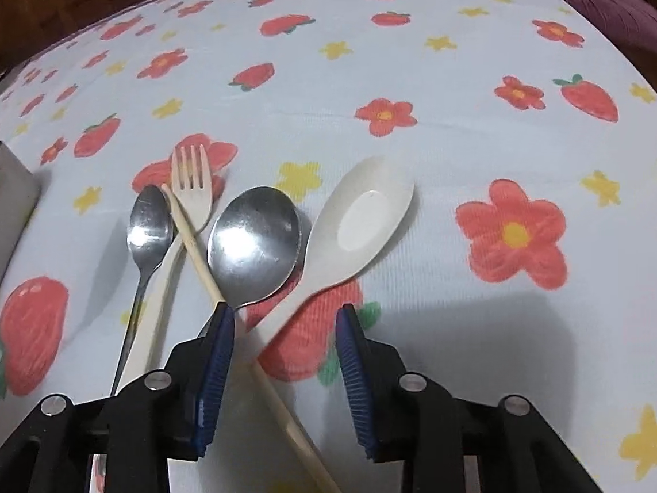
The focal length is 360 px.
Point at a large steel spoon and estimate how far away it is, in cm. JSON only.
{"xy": [256, 236], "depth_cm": 14.1}
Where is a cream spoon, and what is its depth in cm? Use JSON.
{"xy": [362, 219], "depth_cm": 14.8}
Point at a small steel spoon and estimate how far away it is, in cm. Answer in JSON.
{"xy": [152, 224], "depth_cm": 16.7}
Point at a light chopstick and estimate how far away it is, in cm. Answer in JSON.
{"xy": [281, 411], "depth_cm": 11.6}
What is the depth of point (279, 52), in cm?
26.3
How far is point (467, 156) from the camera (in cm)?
16.1
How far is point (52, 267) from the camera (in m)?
0.189
